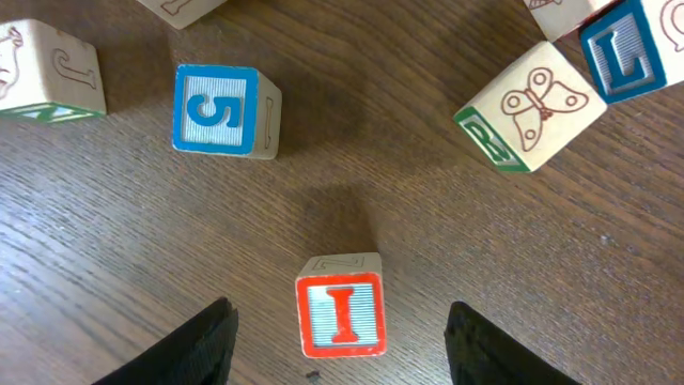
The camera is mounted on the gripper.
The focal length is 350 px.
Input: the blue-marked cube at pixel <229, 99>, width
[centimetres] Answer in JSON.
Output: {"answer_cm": 4.0}
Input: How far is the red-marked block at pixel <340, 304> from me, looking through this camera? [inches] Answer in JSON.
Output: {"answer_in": 4.7}
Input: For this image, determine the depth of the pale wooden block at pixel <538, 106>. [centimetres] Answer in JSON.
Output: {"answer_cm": 10.9}
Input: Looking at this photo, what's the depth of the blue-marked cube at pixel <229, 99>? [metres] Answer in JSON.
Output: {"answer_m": 0.118}
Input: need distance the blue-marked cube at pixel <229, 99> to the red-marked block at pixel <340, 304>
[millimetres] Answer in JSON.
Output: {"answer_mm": 79}
